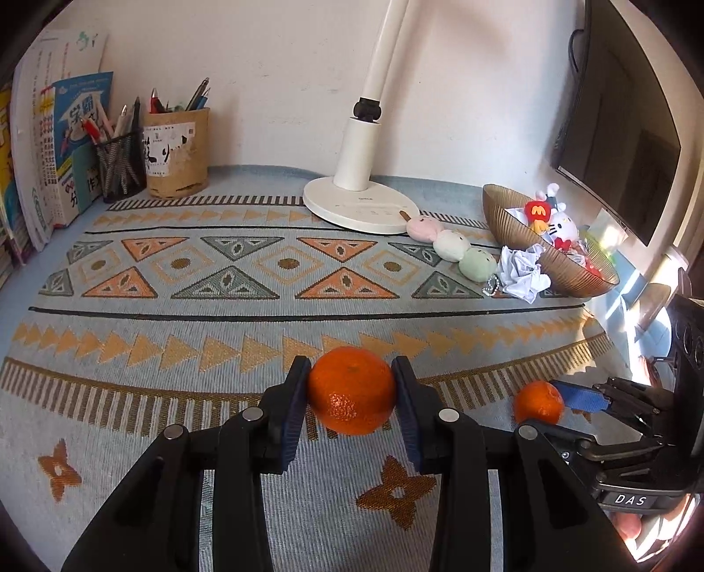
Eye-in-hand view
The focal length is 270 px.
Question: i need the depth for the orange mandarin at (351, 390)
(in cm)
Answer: ~9.7 cm

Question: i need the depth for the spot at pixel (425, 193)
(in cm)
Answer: ~45.0 cm

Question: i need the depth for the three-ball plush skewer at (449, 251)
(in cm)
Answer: ~27.2 cm

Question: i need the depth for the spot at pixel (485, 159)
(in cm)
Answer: ~43.3 cm

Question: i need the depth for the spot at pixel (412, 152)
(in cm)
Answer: ~41.2 cm

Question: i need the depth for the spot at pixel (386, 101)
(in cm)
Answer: ~34.3 cm

